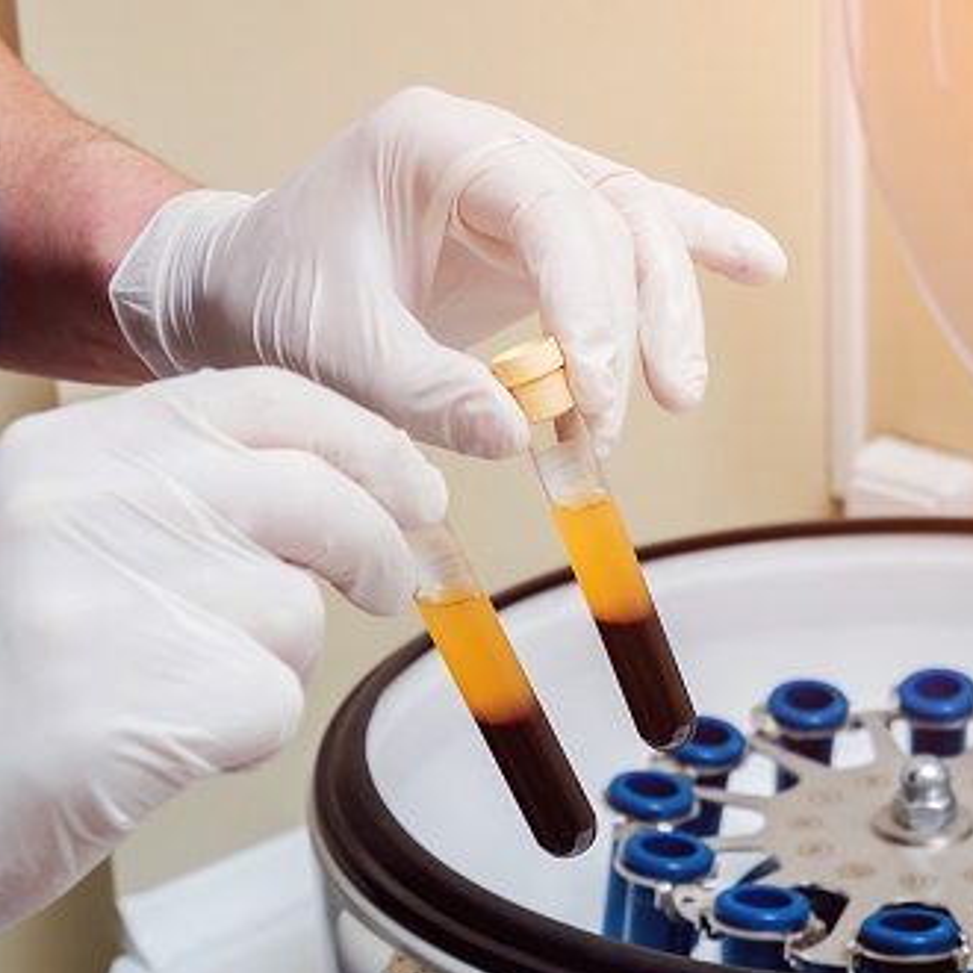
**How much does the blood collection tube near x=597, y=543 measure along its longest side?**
10.1cm

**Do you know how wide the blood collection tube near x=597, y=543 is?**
1.6cm

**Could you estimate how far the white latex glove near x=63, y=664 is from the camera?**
72.9cm

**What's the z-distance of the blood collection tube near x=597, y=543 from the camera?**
80.9cm

